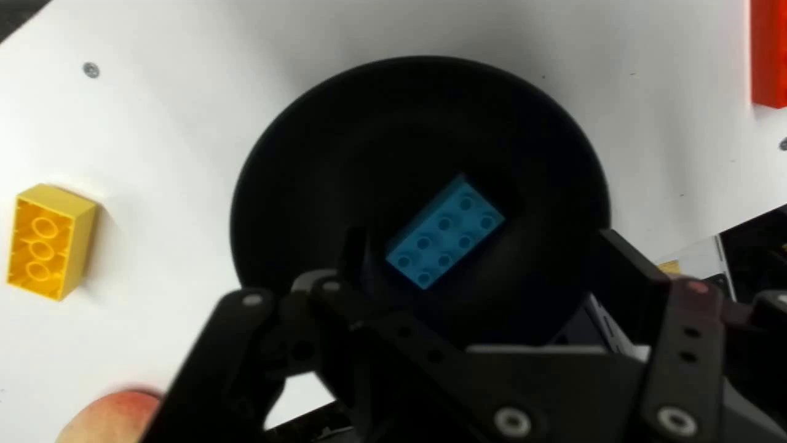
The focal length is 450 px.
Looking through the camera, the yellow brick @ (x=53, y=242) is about 0.25 m away.
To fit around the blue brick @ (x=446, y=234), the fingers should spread 0.03 m.
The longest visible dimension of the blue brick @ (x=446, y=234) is 0.06 m.
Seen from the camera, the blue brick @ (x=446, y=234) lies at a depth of 0.23 m.
